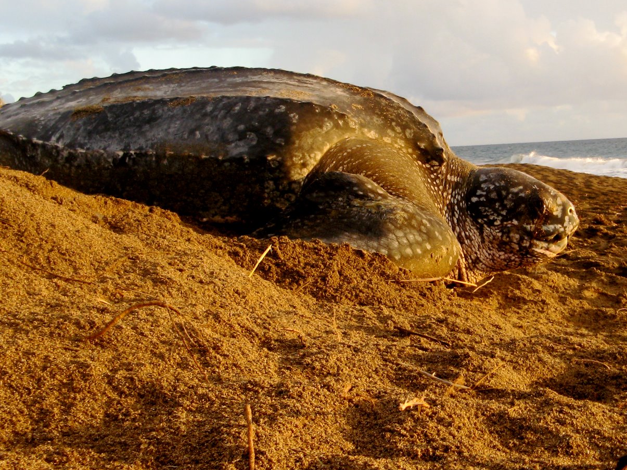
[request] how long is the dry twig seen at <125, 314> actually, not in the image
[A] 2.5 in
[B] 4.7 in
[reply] B
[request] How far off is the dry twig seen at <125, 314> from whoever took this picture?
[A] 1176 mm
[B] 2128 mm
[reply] A
